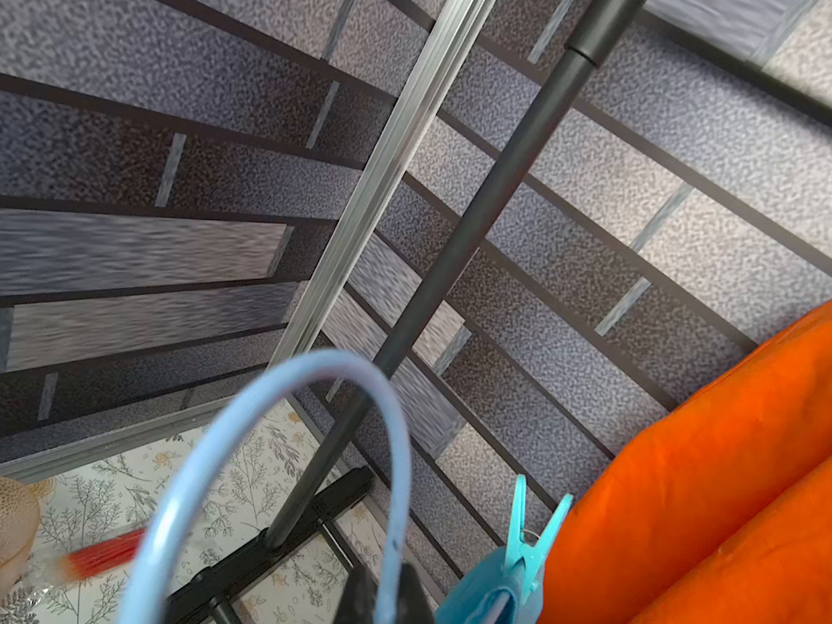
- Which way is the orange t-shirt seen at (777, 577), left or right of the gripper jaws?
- For the orange t-shirt seen at (777, 577), it's right.
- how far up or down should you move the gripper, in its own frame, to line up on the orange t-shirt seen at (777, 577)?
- The gripper should go 16.2 cm down.
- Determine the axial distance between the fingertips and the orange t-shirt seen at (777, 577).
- 11.8 cm in the pointing direction.
